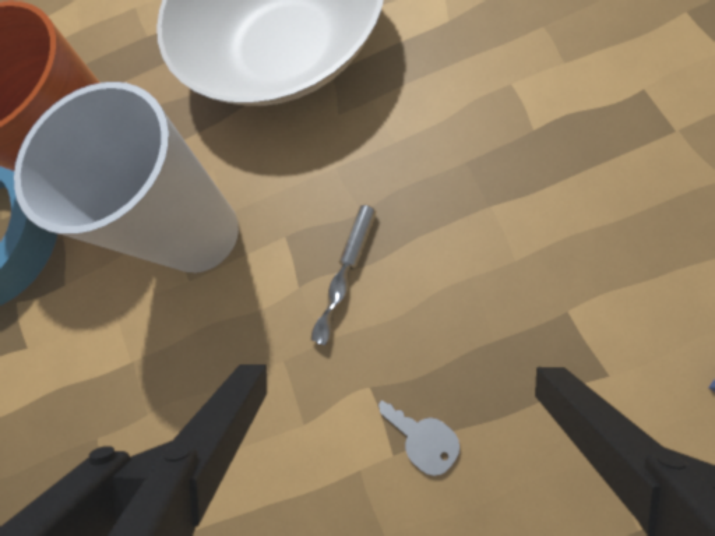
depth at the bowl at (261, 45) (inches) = 12
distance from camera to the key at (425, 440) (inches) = 9
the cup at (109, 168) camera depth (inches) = 9
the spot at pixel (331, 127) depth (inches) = 11
